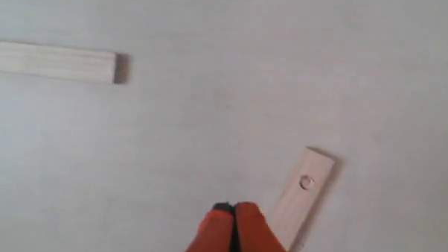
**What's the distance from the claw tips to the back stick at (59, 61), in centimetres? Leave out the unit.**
15.6

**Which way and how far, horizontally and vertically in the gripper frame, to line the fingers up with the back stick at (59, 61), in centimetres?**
left: 10.1; up: 3.6

